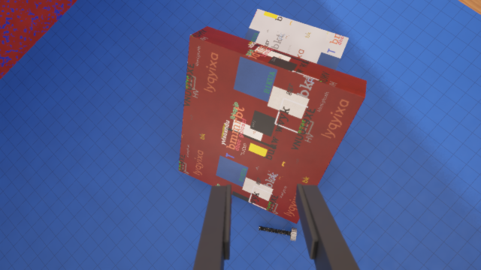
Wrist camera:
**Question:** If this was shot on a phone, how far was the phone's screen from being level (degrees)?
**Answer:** 12 degrees

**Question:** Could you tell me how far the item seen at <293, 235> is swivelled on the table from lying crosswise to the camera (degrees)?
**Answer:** 9 degrees

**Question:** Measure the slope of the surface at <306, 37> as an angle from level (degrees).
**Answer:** 0 degrees

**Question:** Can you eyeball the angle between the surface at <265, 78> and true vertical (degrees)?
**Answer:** 45 degrees

